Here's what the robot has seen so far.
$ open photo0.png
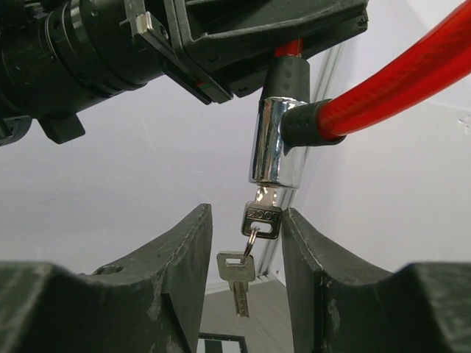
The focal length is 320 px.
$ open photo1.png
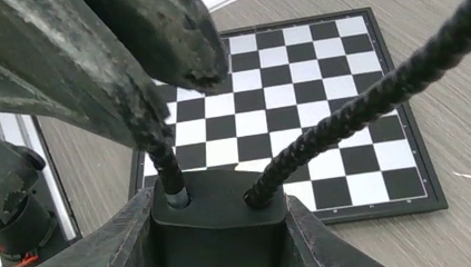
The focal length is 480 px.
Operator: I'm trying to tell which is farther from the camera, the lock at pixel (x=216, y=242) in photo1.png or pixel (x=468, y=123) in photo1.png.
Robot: pixel (x=468, y=123) in photo1.png
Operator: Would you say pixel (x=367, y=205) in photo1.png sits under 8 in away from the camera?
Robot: no
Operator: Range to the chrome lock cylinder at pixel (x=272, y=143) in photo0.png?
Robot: 5.5 in
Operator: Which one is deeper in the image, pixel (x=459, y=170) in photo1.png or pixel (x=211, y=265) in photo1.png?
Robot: pixel (x=459, y=170) in photo1.png
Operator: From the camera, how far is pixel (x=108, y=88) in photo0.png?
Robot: 7.8 in
